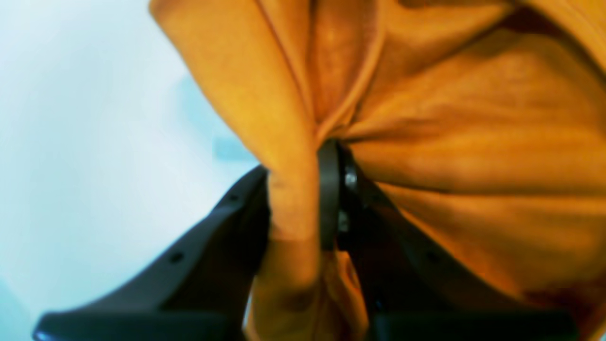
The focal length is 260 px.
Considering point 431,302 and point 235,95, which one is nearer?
point 431,302

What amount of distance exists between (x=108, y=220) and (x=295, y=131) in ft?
0.34

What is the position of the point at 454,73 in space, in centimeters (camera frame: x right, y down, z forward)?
(6.1, -4.2, 10.6)

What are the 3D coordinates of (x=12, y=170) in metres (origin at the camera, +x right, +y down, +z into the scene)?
(-0.140, -0.001, 0.118)

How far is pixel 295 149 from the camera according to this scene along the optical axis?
0.283 feet

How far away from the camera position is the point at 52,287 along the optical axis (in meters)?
0.14

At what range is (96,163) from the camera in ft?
0.38

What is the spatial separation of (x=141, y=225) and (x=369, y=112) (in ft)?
0.39

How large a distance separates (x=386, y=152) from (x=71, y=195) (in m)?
0.15

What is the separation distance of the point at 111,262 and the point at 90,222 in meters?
0.02

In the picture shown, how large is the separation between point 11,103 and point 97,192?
51 mm

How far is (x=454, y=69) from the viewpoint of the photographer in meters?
0.11

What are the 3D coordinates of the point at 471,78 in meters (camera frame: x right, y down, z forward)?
(0.068, -0.039, 0.106)

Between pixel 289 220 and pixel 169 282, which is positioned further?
pixel 289 220

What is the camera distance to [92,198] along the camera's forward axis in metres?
0.12

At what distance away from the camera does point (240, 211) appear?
3.12 inches

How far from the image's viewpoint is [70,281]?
136 mm

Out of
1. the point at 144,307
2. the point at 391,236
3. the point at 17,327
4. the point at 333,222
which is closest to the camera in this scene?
the point at 144,307

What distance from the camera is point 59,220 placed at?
125 millimetres

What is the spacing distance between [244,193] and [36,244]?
130 mm

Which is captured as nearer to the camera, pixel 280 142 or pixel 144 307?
pixel 144 307

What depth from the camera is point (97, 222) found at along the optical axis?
0.12 metres

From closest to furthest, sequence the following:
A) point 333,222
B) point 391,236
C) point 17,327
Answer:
point 391,236 → point 333,222 → point 17,327
